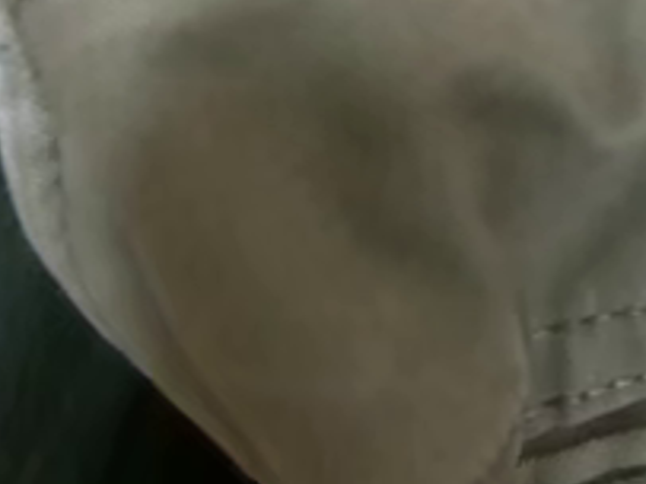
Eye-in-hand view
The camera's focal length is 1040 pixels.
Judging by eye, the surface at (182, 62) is 12.3 cm from the camera.
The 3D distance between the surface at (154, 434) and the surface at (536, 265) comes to 4.9 cm.
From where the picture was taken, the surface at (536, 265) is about 12.7 cm away.
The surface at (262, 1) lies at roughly 12.5 cm from the camera.
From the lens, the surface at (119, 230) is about 12.1 cm away.
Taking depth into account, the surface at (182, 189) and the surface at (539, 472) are 5.4 cm apart.
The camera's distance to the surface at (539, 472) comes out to 12.4 cm.
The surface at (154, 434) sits 12.0 cm from the camera.
